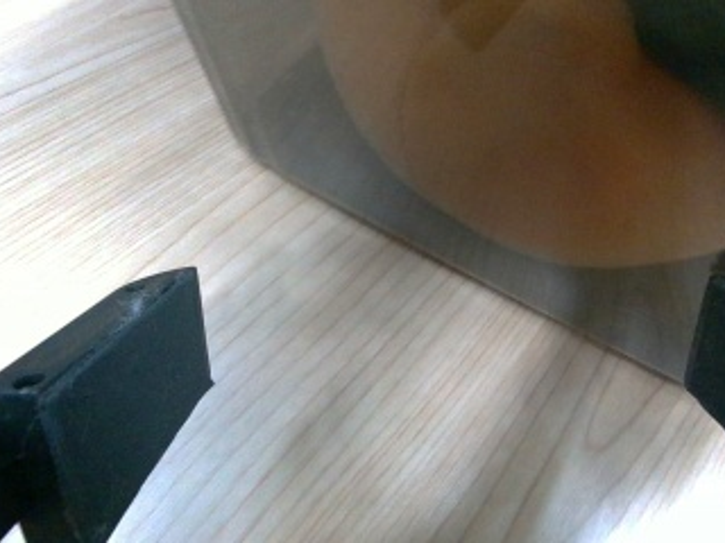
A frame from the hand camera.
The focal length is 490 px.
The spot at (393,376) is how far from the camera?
Approx. 5.2 in
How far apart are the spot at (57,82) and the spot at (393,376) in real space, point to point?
Approx. 6.3 in
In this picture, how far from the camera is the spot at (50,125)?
Approx. 6.8 in
